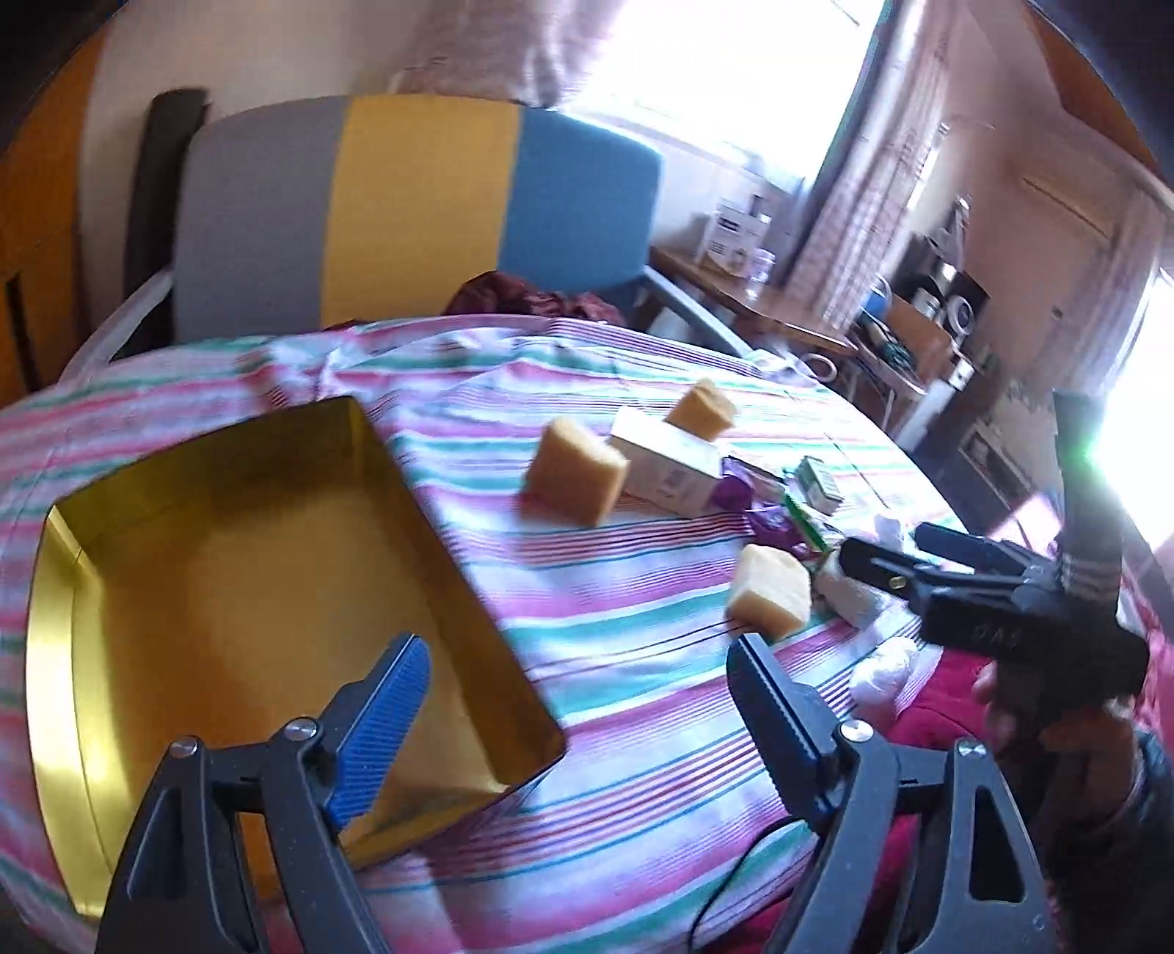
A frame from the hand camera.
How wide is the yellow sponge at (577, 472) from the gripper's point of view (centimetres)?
Looks like 6.8 cm.

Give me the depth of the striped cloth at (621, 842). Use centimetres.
That's 18.4 cm.

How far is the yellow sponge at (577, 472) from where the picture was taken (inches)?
About 12.7 in.

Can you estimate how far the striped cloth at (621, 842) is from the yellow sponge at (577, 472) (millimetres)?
Straight line: 242 mm.

